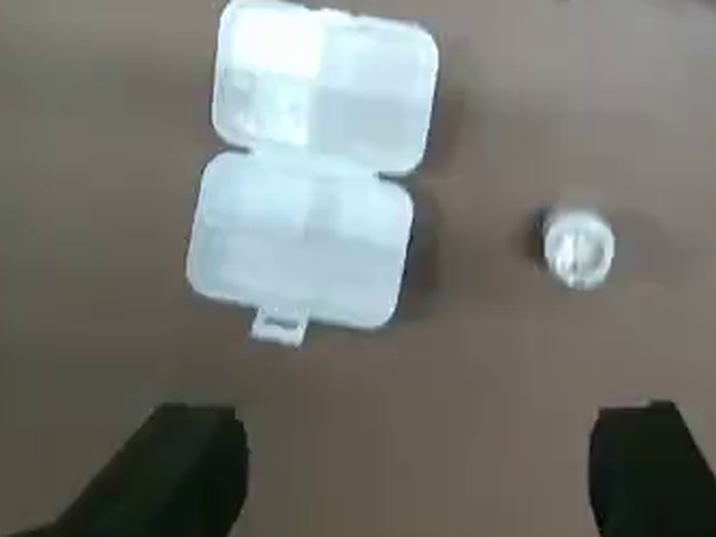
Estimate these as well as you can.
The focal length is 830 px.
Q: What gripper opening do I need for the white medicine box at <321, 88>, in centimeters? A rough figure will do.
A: 10 centimeters
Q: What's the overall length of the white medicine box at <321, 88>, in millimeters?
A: 166 millimeters
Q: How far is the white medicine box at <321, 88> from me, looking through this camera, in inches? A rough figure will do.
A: 16 inches
